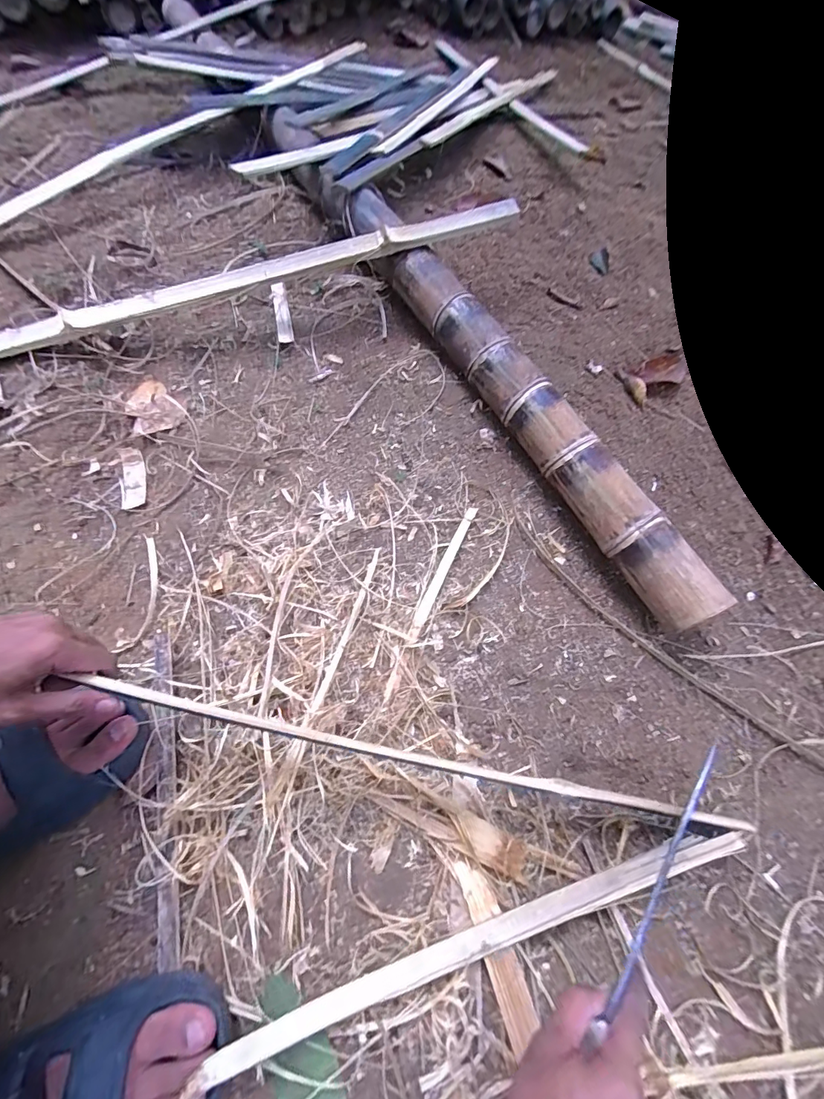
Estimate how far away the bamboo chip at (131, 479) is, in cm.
57.2
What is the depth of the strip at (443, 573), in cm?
52.3
